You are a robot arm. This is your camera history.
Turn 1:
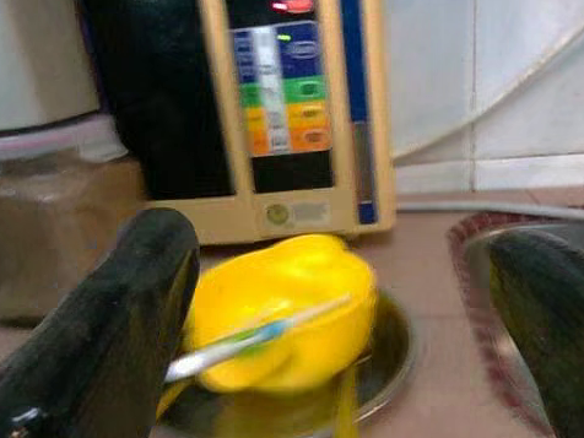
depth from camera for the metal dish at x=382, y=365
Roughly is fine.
Depth: 269 millimetres.
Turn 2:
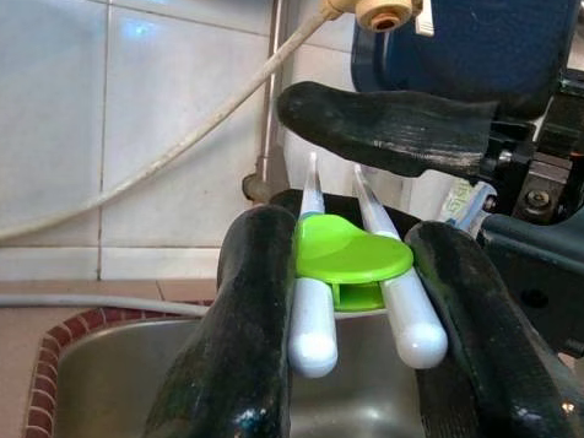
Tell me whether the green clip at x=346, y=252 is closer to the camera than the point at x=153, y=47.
yep
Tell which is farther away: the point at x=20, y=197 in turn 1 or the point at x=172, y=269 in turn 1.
The point at x=20, y=197 in turn 1 is farther.
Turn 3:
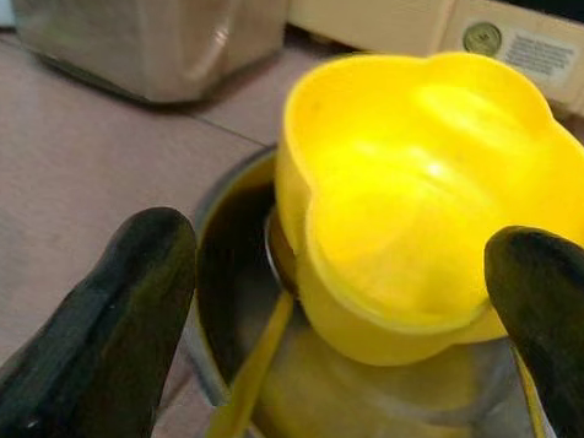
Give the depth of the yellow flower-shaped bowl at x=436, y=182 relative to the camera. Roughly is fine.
About 194 millimetres from the camera.
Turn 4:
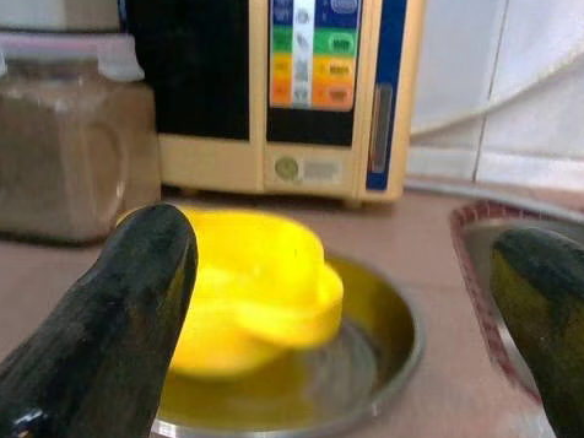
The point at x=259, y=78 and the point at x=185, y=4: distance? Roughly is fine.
I get 79 millimetres.
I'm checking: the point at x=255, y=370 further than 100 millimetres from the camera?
yep
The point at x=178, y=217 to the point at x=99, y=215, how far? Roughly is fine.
Approximately 283 millimetres.
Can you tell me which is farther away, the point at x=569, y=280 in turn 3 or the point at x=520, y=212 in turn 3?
Farther: the point at x=520, y=212 in turn 3
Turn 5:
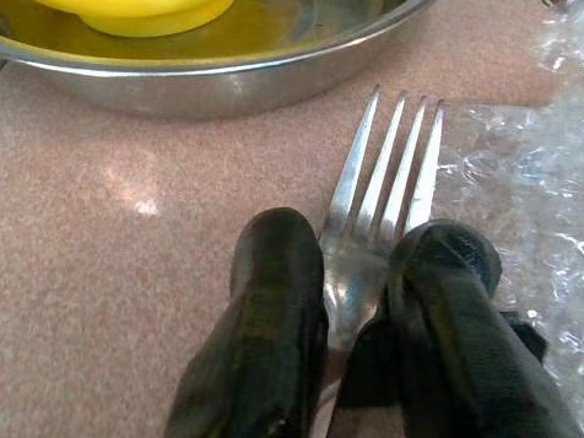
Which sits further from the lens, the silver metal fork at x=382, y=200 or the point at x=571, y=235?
The silver metal fork at x=382, y=200 is more distant.
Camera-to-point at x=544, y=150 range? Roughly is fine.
I'd say 126 millimetres.
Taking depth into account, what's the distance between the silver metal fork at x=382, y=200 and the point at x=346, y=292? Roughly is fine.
~25 millimetres
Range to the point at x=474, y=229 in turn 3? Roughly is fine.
Around 182 millimetres.
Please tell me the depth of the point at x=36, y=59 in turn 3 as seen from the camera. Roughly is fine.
Close to 291 millimetres.
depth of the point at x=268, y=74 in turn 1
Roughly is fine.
The camera is 394 millimetres from the point at x=268, y=74 in turn 1.
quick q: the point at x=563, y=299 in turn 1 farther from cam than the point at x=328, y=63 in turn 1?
nope
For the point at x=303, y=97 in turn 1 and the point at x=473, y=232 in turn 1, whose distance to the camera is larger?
The point at x=473, y=232 in turn 1 is more distant.
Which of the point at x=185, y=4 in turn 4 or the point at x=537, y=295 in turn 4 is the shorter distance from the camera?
I'd say the point at x=537, y=295 in turn 4.
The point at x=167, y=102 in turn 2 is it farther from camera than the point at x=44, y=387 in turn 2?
yep
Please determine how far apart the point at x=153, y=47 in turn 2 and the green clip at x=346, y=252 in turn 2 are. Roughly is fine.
I get 464 millimetres.
